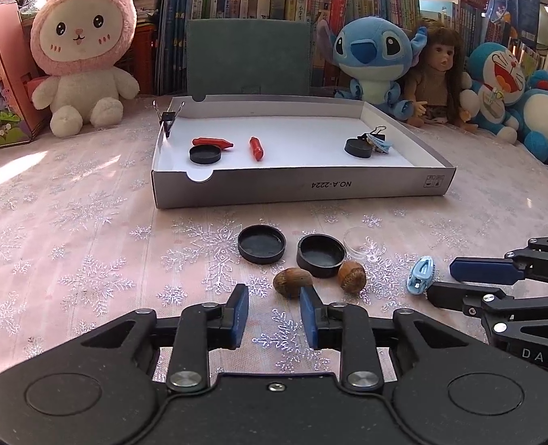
The depth at the spot at (164, 173) is 0.215 meters.
The depth at the spot at (519, 177) is 0.393 meters.
The depth at the spot at (343, 146) is 0.363 meters.
The depth at the spot at (260, 144) is 0.344 meters.
The depth at the spot at (206, 271) is 0.190 meters.
The depth at the spot at (117, 268) is 0.180 meters.
